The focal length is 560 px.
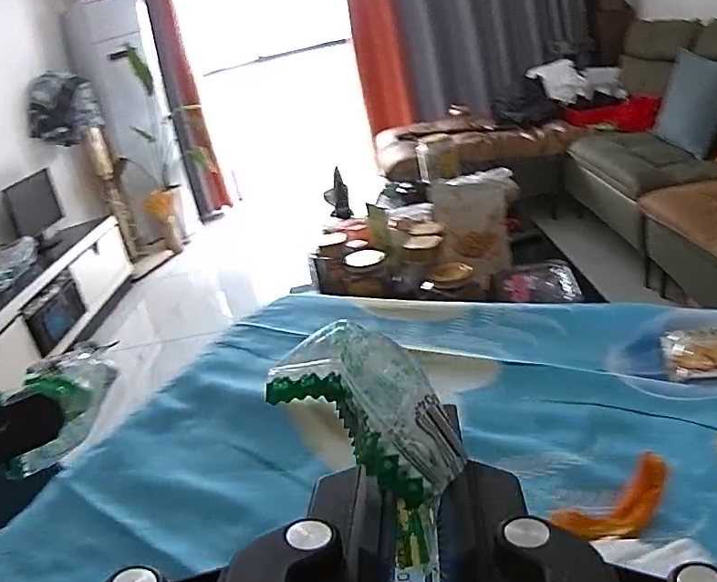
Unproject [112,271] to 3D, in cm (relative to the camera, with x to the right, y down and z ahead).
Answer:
(-136.4, -10.8, 289.3)

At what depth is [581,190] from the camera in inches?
86.14

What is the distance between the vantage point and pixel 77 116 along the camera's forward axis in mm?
2948

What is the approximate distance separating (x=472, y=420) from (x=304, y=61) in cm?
391.9

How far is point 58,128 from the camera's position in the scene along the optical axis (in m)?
2.911

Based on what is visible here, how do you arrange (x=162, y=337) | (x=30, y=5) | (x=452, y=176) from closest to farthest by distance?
(x=452, y=176) → (x=162, y=337) → (x=30, y=5)

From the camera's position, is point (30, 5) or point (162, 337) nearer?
point (162, 337)

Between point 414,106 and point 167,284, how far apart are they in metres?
2.033

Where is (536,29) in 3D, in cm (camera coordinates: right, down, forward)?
(120.6, -182.5, 345.0)

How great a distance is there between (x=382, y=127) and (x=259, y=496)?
368.0 centimetres

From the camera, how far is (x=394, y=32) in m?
3.480

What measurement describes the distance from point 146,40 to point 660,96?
122.96 inches

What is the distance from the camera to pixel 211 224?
387.9 cm

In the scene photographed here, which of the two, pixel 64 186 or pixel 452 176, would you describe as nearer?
pixel 452 176

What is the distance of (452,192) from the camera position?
121.8cm

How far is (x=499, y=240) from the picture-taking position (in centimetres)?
119.6

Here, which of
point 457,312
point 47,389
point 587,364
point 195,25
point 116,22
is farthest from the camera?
point 195,25

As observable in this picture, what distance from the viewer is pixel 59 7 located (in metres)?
3.062

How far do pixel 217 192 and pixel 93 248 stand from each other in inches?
52.75

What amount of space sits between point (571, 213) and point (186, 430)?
7.690 ft

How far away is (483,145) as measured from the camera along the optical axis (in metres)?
2.371

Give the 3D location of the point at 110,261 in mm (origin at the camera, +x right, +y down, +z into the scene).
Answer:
(-1380, -163, 2901)

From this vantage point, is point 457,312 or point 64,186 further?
point 64,186
